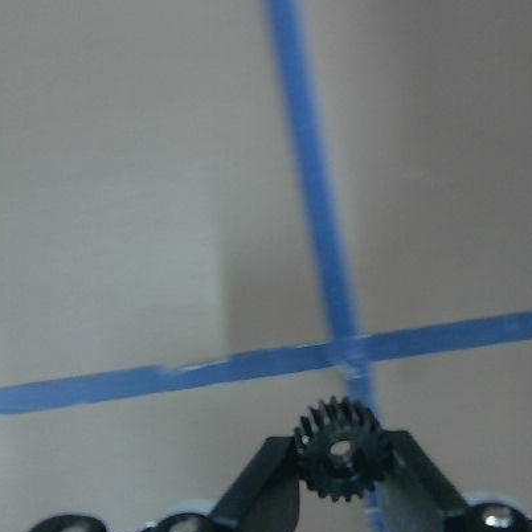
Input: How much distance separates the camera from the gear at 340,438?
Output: 142 mm.
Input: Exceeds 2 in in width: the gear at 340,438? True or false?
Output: False.
